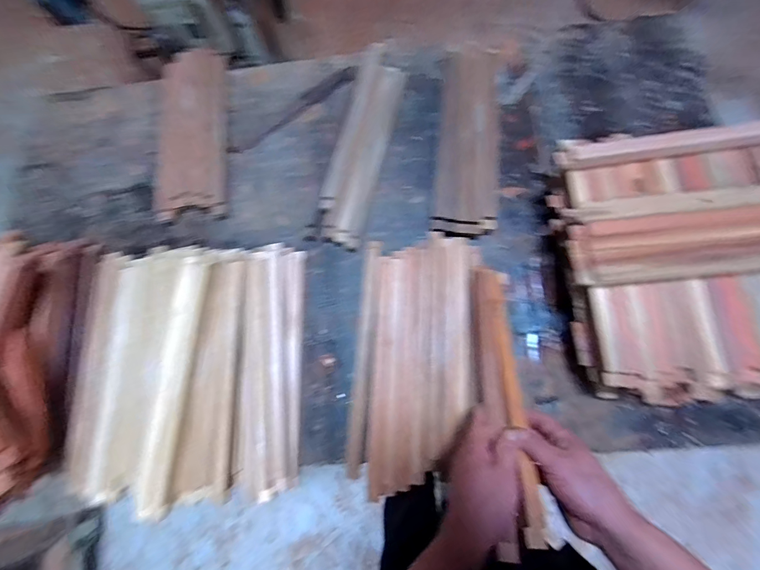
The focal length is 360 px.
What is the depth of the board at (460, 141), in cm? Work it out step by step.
Edges: (479, 49), (462, 235)
Actual size ~ 32.6 cm
Apparent size = sqrt((479 - 462)**2 + (235 - 49)**2) = 187 px
Distance = focal length * actual size / apparent size = 360 * 32.6 / 187 = 62.8 cm
